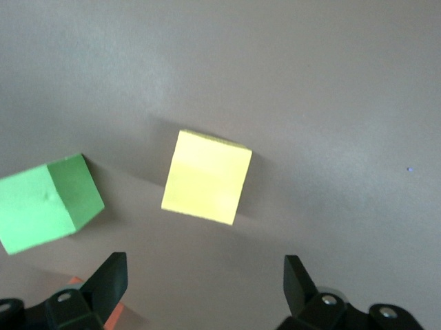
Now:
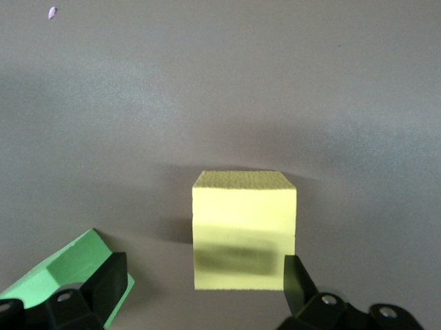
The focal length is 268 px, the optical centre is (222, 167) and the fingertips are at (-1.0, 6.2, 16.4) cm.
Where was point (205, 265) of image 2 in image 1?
[174, 191]
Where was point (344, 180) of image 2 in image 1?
[288, 165]
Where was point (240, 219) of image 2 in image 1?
[207, 164]
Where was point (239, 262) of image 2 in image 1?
[199, 194]
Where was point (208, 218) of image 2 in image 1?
[184, 159]
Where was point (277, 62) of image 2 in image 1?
[262, 63]
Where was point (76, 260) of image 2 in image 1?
[67, 170]
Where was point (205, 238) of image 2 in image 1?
[179, 172]
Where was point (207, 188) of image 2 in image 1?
[190, 134]
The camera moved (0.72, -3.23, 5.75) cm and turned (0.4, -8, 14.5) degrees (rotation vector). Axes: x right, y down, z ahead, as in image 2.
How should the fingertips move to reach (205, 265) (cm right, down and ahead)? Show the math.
Same point in image 1: (174, 191)
Lens distortion: small
With the camera's turn undone = (174, 191) rotated by (-0.4, 8, -14.5) degrees = (219, 199)
Disparity in y = 199 - 265 = -66 px
Pixels from centre = 199 - 167 = 32 px
Depth = (focal length · move down - pixels from centre · move ahead) / disparity = (268 · (-3.23) - 32 · 5.75) / (-66) = (-865.64 - 184) / (-66) = -1049.64 / (-66) = 15.9 cm
Right of the camera = (x - centre x) · depth / focal length = (205 - 222) · 15.9 / 268 = -1.0 cm
Down from the camera = (y - centre y) · depth / focal length = (265 - 167) · 15.9 / 268 = 5.8 cm
From the fingertips = (right, down, depth) - fingertips = (-1.0, 5.8, 15.9) - (-1.0, 6.2, 16.4) = (0.0, -0.4, -0.5) cm
Between the fingers? yes
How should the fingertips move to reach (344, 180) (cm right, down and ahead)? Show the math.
Same point in image 1: (288, 165)
Lens distortion: small
With the camera's turn undone = (288, 165) rotated by (-0.4, 8, -14.5) degrees = (326, 145)
Disparity in y = 145 - 180 = -35 px
Pixels from centre = 145 - 167 = -22 px
Depth = (focal length · move down - pixels from centre · move ahead) / disparity = (268 · (-3.23) - (-22) · 5.75) / (-35) = (-865.64 - (-126.5)) / (-35) = -739.14 / (-35) = 21.1 cm
Right of the camera = (x - centre x) · depth / focal length = (344 - 222) · 21.1 / 268 = 9.6 cm
Down from the camera = (y - centre y) · depth / focal length = (180 - 167) · 21.1 / 268 = 1.0 cm
From the fingertips = (right, down, depth) - fingertips = (9.6, 1.0, 21.1) - (-1.0, 6.2, 16.4) = (10.6, -5.2, 4.7) cm
Between the fingers? no
